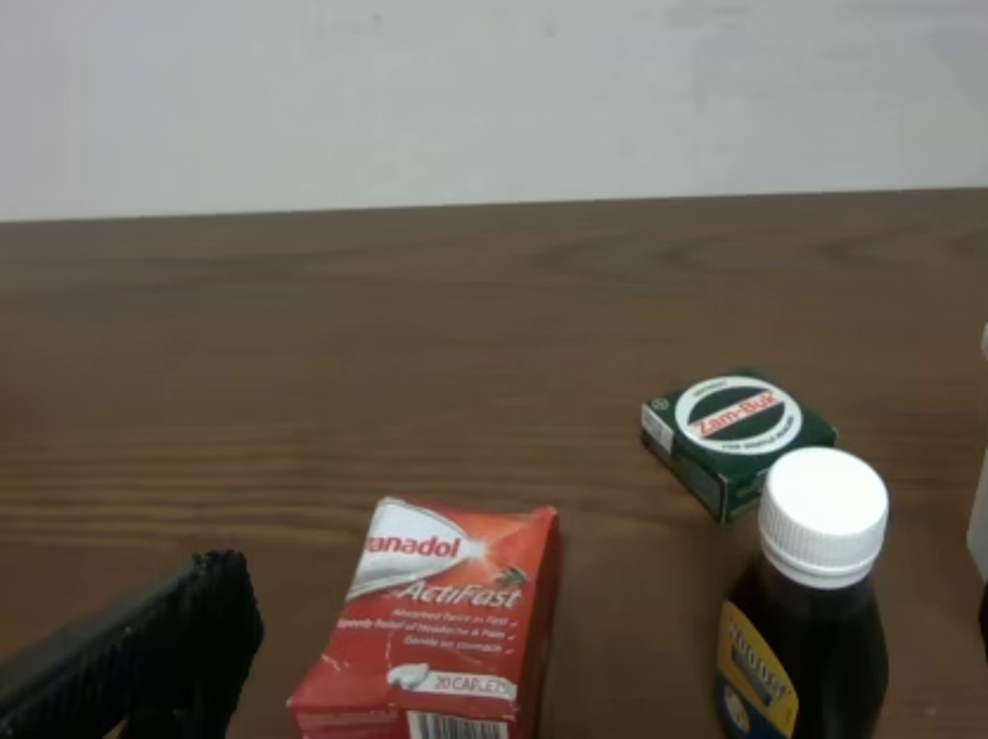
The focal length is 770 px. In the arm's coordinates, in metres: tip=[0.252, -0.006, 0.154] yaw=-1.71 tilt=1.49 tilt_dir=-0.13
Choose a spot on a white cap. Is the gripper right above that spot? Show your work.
White cap: at (823, 512)
Going straight down, the gripper lands: below the image
Gap right in the image: about 0.052 m
Gap up in the image: about 0.068 m
Image right, in the arm's axes = (cos(yaw), sin(yaw)) = (cos(-1.71), sin(-1.71)) = (-0.139, -0.990)
Image up, in the arm's axes = (-sin(yaw), cos(yaw)) = (0.990, -0.139)
Move = gap right * image right + gap up * image up = 0.052 * (-0.139, -0.990) + 0.068 * (0.990, -0.139) = (0.060, -0.061) m
New position = tip + move = (0.252, -0.006) + (0.060, -0.061) = (0.312, -0.067) m
Distance to move = sqrt(0.060^2 + (-0.061)^2) = 0.086 m
Lined up (within 0.02 m)? 0.086 >= 0.02, so no
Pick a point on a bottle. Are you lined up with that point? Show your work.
Bottle: at (802, 659)
Going straight down, the gripper lands: below the image
Gap right in the image: about 0.051 m
Gap up in the image: about 0.060 m
Image right, in the arm's axes = (cos(yaw), sin(yaw)) = (cos(-1.71), sin(-1.71)) = (-0.139, -0.990)
Image up, in the arm's axes = (-sin(yaw), cos(yaw)) = (0.990, -0.139)
Move = gap right * image right + gap up * image up = 0.051 * (-0.139, -0.990) + 0.060 * (0.990, -0.139) = (0.052, -0.059) m
New position = tip + move = (0.252, -0.006) + (0.052, -0.059) = (0.304, -0.065) m
Distance to move = sqrt(0.052^2 + (-0.059)^2) = 0.079 m
Lined up (within 0.02 m)? 0.079 >= 0.02, so no
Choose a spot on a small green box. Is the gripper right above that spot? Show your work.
Small green box: at (728, 422)
Going straight down, the gripper lands: below the image
Gap right in the image: about 0.054 m
Gap up in the image: about 0.206 m
Image right, in the arm's axes = (cos(yaw), sin(yaw)) = (cos(-1.71), sin(-1.71)) = (-0.139, -0.990)
Image up, in the arm's axes = (-sin(yaw), cos(yaw)) = (0.990, -0.139)
Move = gap right * image right + gap up * image up = 0.054 * (-0.139, -0.990) + 0.206 * (0.990, -0.139) = (0.196, -0.082) m
New position = tip + move = (0.252, -0.006) + (0.196, -0.082) = (0.448, -0.088) m
Distance to move = sqrt(0.196^2 + (-0.082)^2) = 0.212 m
Lined up (within 0.02 m)? 0.212 >= 0.02, so no
